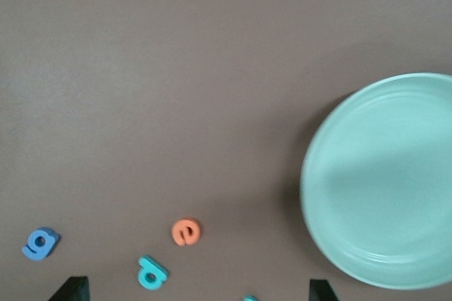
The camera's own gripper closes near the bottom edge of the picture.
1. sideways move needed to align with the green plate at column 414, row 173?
0.189 m right
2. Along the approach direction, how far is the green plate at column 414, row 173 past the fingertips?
0.192 m
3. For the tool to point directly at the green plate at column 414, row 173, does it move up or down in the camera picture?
up
